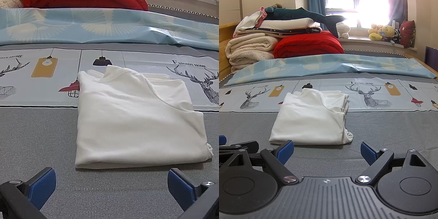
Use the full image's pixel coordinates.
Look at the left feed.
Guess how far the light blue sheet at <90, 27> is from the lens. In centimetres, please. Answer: About 80.3 cm
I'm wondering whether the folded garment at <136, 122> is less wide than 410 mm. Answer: Yes
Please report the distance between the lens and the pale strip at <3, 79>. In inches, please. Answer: About 20.9 in
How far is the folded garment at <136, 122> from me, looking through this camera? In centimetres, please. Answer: About 38.0 cm
